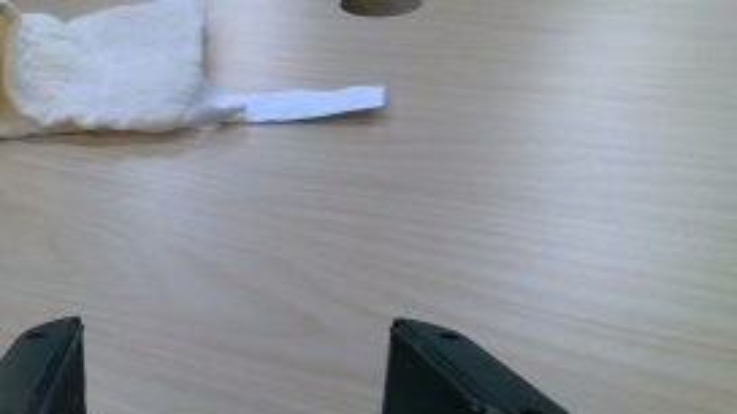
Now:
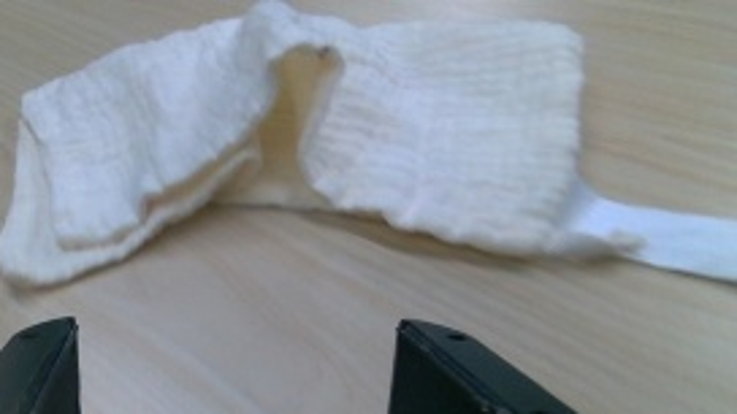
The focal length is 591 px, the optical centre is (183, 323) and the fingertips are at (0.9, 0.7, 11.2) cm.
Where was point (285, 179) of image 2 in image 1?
[5, 117]
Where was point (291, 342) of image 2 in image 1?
[13, 211]
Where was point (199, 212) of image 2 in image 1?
out of view
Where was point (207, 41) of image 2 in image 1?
out of view
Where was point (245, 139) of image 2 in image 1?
out of view
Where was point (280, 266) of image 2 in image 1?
[6, 172]
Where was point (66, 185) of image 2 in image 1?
out of view
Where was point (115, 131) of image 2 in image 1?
out of view
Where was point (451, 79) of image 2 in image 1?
[126, 41]
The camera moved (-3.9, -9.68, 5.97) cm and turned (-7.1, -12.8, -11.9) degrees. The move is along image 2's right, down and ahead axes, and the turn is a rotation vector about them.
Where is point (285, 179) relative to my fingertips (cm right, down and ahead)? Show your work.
Match in image 1: (5, 117)
Lens distortion: small
With the camera's turn undone = (5, 117) rotated by (7.1, 12.8, 11.9) degrees = (190, 20)
Shift in y = 20 - 179 = -159 px
Pixels from centre = 20 - 323 = -303 px
Depth = (focal length · move down - pixels from centre · move ahead) / shift = (591 · (-9.68) - (-303) · 5.97) / (-159) = (-5720.88 - (-1808.91)) / (-159) = -3911.97 / (-159) = 24.6 cm
Right of the camera = (x - centre x) · depth / focal length = (285 - 183) · 24.6 / 591 = 4.2 cm
Down from the camera = (y - centre y) · depth / focal length = (179 - 323) · 24.6 / 591 = -6.0 cm
From the fingertips = (right, down, depth) - fingertips = (4.2, -6.0, 24.6) - (0.9, 0.7, 11.2) = (3.3, -6.7, 13.4) cm
Would closing now pinch that exact spot? no
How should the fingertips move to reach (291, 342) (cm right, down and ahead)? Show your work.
Match in image 1: (13, 211)
Lens distortion: small
With the camera's turn undone = (13, 211) rotated by (7.1, 12.8, 11.9) degrees = (179, 119)
Shift in y = 119 - 342 = -223 px
Pixels from centre = 119 - 323 = -204 px
Depth = (focal length · move down - pixels from centre · move ahead) / shift = (591 · (-9.68) - (-204) · 5.97) / (-223) = (-5720.88 - (-1217.88)) / (-223) = -4503 / (-223) = 20.2 cm
Right of the camera = (x - centre x) · depth / focal length = (291 - 183) · 20.2 / 591 = 3.7 cm
Down from the camera = (y - centre y) · depth / focal length = (342 - 323) · 20.2 / 591 = 0.6 cm
From the fingertips = (right, down, depth) - fingertips = (3.7, 0.6, 20.2) - (0.9, 0.7, 11.2) = (2.8, -0.1, 9.0) cm
Would closing now pinch that exact spot? no
